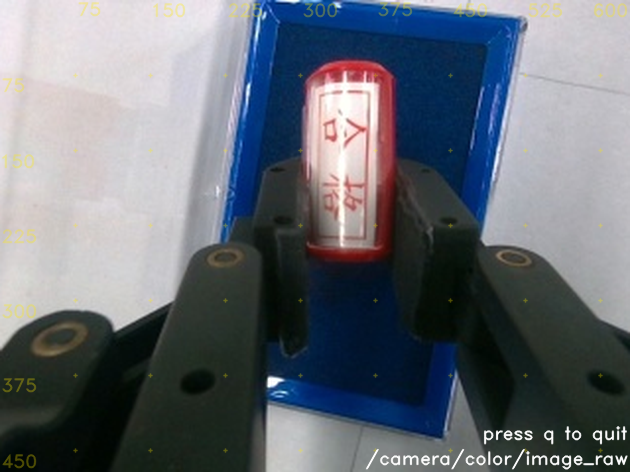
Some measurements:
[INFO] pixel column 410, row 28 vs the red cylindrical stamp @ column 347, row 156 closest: red cylindrical stamp @ column 347, row 156
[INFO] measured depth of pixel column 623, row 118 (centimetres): 13.9
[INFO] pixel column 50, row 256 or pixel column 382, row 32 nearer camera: pixel column 382, row 32
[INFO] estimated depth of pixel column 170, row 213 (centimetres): 16.1
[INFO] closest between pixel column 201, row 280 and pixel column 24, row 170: pixel column 201, row 280
